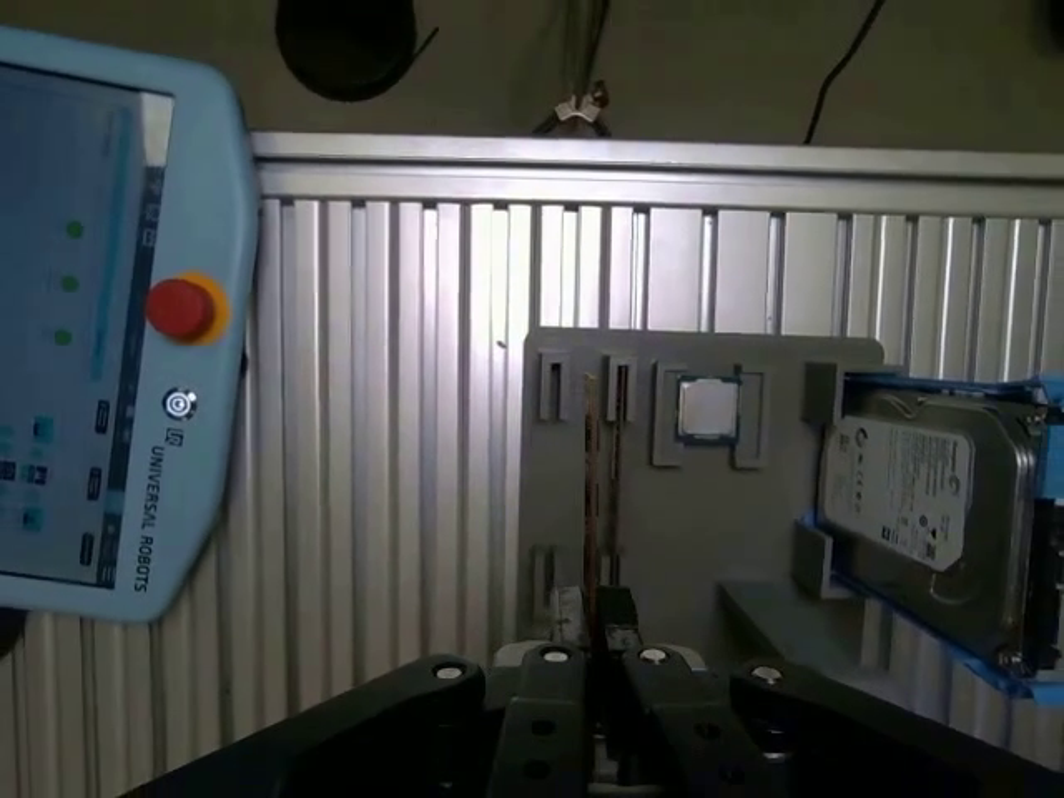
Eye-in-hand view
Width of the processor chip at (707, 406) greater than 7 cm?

no

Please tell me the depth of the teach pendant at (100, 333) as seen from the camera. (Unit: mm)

337 mm

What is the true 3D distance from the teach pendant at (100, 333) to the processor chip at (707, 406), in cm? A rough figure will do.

32 cm

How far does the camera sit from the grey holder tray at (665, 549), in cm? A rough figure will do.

38 cm

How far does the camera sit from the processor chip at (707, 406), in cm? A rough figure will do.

36 cm

